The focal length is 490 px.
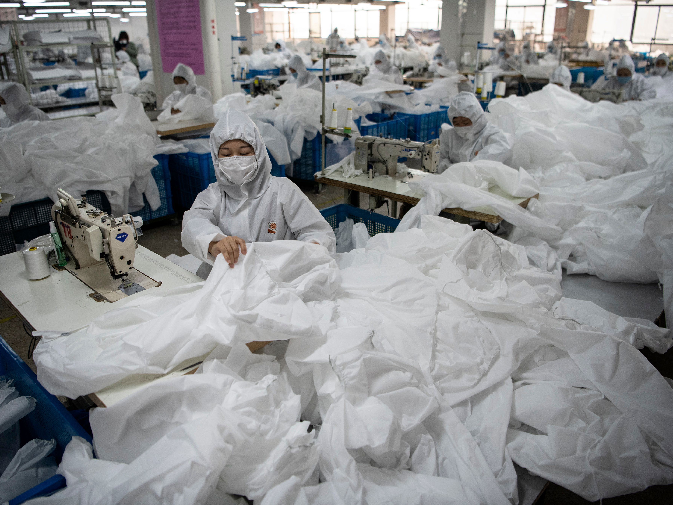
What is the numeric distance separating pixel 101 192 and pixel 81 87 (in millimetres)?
8024

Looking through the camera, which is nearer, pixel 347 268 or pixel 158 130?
pixel 347 268

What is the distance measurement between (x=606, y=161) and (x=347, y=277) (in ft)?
11.0

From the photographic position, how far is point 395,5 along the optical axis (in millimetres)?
18067

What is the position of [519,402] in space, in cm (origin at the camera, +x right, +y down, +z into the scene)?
(63, 52, 169)

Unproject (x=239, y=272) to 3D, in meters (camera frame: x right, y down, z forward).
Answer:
(-0.32, 0.07, 1.63)

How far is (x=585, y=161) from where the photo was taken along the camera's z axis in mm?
4458

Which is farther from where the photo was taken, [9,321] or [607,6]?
[607,6]

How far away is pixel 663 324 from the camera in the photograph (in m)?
2.65

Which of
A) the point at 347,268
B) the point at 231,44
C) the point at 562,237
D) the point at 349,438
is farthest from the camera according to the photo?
the point at 231,44

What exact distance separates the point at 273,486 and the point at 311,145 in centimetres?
463

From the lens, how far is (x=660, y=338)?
2.15 meters

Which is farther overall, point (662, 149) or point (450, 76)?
point (450, 76)

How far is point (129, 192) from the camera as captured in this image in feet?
13.4

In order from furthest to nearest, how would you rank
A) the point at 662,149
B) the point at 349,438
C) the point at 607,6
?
the point at 607,6 → the point at 662,149 → the point at 349,438

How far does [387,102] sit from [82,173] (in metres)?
4.10

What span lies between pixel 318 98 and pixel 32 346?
3.86m

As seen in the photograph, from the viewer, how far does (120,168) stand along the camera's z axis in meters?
3.79

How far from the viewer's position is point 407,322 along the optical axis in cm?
185

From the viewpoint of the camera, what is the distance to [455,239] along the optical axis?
2.43 metres

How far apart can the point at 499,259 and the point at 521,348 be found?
0.57 meters

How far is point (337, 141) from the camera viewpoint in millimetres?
5270

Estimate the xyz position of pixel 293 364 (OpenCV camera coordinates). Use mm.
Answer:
(-136, 354, 1547)
